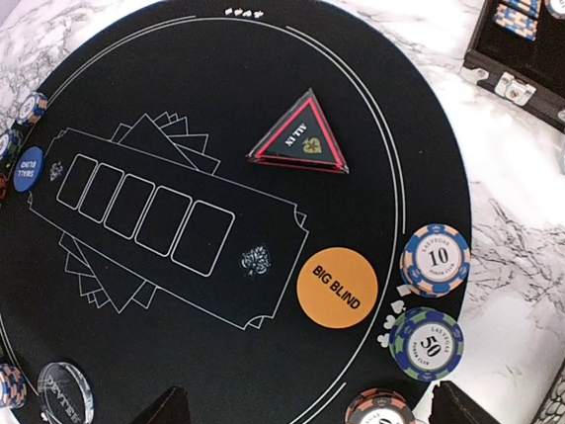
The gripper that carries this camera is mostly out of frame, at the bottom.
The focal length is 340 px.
Q1. lateral/vertical alignment correction for the red-edged triangle at x=301, y=140
1. left 0.4 cm, then down 4.6 cm
2. left 0.4 cm, then up 4.6 cm
A1. 2

Q2. Which of the blue button at x=30, y=167 and the orange button at x=337, y=286 is closer to the fingertips?
1. the blue button
2. the orange button
A2. 2

Q3. Forward gap along the gripper's pointing direction between gripper tips and the red-edged triangle at x=301, y=140?
1. 33.0 cm
2. 16.8 cm
3. 8.6 cm
A3. 2

